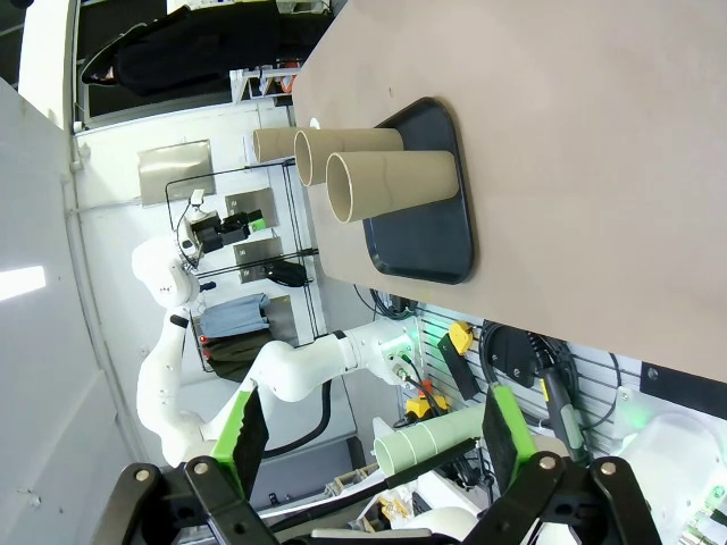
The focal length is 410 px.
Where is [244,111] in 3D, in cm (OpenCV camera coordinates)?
(-133.7, -187.8, 413.7)

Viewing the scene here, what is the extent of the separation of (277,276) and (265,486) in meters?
2.765

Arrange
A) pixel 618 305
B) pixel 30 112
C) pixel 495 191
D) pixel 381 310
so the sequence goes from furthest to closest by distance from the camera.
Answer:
pixel 30 112 > pixel 381 310 > pixel 495 191 > pixel 618 305

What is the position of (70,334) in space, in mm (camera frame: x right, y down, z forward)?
(-2625, 461, 2986)

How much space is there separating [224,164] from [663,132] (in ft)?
14.391

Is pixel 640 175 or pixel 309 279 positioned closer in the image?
pixel 640 175

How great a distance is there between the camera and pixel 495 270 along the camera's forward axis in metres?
0.497

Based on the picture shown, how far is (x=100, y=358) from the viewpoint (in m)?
3.564

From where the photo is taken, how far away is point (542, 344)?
0.620 m

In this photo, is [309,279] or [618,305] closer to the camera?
[618,305]

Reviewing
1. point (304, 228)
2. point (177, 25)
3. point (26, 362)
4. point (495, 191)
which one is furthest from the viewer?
point (304, 228)

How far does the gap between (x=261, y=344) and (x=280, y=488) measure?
84.27 inches

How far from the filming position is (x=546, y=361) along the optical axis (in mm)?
604

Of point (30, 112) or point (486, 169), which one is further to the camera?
point (30, 112)

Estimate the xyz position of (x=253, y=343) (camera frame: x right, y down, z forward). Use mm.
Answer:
(-1148, 622, 4075)

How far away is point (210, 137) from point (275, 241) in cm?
134.8

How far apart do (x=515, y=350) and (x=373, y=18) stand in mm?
632

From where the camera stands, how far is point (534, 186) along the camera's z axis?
1.325ft

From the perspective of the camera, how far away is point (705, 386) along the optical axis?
348 millimetres

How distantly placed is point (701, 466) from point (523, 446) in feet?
1.528

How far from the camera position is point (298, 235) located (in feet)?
14.565

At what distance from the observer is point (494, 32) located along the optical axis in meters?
0.384

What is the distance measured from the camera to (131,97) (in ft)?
12.316
